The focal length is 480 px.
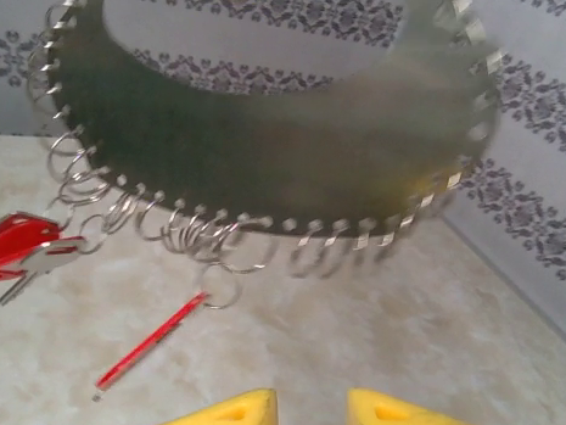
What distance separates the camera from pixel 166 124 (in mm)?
185

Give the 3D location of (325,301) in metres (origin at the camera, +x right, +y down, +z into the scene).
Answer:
(0.045, 0.093, 0.497)

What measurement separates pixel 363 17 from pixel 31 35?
0.472 meters

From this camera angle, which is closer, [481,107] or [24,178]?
[481,107]

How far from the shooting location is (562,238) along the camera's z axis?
590mm

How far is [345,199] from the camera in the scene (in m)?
0.163

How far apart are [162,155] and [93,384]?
242 mm

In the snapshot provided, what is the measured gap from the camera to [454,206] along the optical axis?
74.0 centimetres

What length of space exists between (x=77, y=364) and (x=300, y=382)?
6.97 inches

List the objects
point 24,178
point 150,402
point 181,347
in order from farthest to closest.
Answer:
point 24,178 → point 181,347 → point 150,402

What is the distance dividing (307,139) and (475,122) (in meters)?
0.054

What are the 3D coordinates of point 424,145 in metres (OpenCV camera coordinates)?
(0.044, -0.021, 0.147)

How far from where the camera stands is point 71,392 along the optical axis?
0.346 meters

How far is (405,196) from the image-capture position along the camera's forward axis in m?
0.154

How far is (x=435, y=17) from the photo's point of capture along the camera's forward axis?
137 mm

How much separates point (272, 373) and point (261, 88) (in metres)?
0.493

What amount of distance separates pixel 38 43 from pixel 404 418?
669 millimetres

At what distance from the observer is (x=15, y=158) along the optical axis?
1.843ft

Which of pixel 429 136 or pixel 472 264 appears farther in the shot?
pixel 472 264

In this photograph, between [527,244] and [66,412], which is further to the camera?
[527,244]

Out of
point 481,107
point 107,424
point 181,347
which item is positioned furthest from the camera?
point 181,347

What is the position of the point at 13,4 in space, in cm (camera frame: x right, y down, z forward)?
(-31.0, -24.0, 57.7)

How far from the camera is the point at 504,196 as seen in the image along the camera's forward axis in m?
0.666
